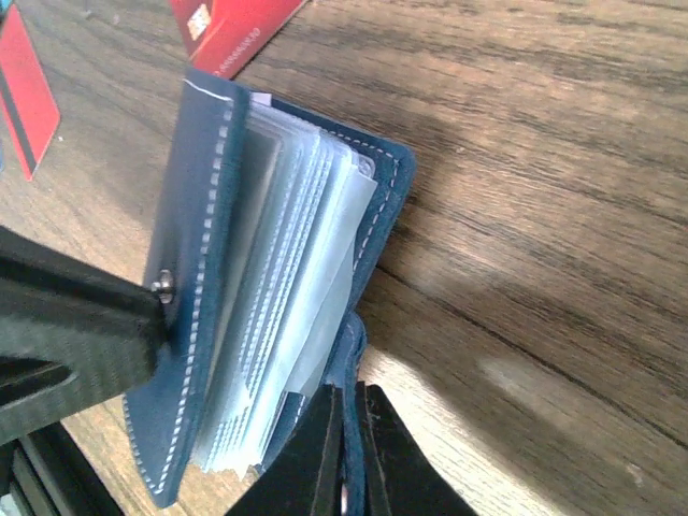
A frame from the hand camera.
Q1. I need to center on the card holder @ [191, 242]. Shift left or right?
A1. Left

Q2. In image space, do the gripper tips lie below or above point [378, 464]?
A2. Above

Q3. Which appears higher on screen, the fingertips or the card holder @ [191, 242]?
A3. The card holder @ [191, 242]

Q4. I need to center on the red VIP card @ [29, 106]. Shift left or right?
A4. Left

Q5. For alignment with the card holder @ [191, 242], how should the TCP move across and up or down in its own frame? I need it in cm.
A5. Left 3.2 centimeters; up 3.9 centimeters

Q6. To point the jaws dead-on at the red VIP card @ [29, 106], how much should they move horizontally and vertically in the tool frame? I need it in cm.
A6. Left 17.9 centimeters; up 5.0 centimeters

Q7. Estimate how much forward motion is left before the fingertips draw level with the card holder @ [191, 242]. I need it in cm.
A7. 0.6 centimeters

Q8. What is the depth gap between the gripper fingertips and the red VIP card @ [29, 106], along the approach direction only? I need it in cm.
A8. 17.2 centimeters

